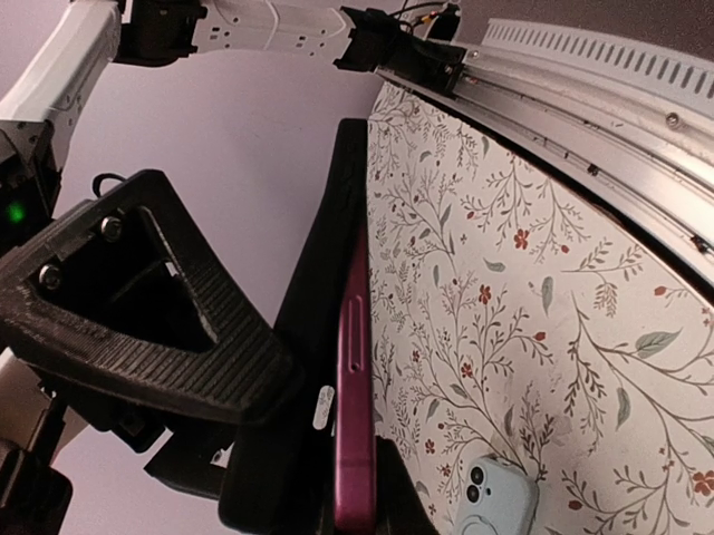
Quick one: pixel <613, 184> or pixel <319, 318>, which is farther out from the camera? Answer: pixel <613, 184>
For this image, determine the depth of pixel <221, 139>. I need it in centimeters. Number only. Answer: 69.9
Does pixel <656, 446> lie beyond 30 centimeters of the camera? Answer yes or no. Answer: No.
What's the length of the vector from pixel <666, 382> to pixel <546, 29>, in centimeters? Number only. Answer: 32.7
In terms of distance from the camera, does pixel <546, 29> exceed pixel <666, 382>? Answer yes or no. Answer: Yes.
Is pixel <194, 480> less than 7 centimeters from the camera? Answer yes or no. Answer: No.
